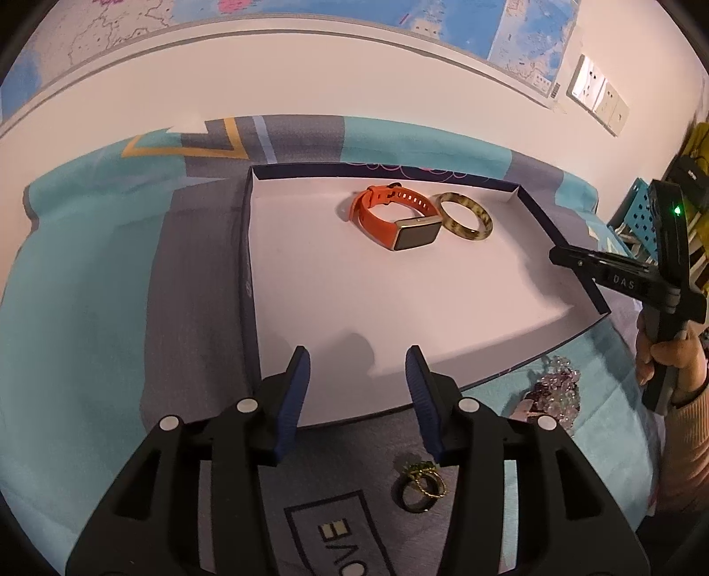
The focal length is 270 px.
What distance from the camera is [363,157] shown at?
27.8 centimetres

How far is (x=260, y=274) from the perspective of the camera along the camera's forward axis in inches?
6.46

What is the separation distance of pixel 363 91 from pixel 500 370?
11.29 inches

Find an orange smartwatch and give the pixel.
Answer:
(395, 217)

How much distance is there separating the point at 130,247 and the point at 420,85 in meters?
0.326

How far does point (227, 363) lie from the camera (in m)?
0.128

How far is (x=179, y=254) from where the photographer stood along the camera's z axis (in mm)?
161

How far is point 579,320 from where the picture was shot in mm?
202

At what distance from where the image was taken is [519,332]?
0.584 ft

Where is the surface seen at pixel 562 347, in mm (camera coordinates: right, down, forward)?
(175, 52, 179)

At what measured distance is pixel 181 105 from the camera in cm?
18.5

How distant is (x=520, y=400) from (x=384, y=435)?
9.7cm

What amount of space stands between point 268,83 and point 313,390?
10.62 inches

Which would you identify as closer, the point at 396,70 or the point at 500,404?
the point at 500,404

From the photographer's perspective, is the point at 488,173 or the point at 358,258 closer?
the point at 358,258

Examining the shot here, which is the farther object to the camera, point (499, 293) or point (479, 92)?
point (479, 92)

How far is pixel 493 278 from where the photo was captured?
0.205 m

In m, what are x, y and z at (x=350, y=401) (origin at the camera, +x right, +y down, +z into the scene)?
(-0.003, 0.059, 0.131)

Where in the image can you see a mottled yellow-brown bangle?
(465,216)
